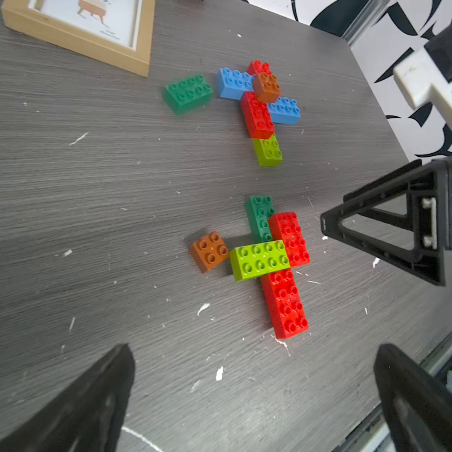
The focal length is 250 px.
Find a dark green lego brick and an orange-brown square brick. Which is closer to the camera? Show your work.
Dark green lego brick: pixel (186, 95), depth ≈ 33.9 cm
Orange-brown square brick: pixel (209, 251), depth ≈ 27.2 cm
Comparison: 27.2 < 33.9
Closer to the camera: orange-brown square brick
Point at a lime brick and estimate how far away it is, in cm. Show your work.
Pixel: (256, 259)
Opposite edges: (231, 266), (286, 252)
Size in the image = √((286 - 231)² + (266 - 252)²) = 57 px
Physical size ≈ 6.7 cm
Distance = focal length × physical size / size in the image = 250 × 6.7 / 57 = 29.4 cm
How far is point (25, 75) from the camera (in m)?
0.27
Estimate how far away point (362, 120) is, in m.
0.60
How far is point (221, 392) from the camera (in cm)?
24.3
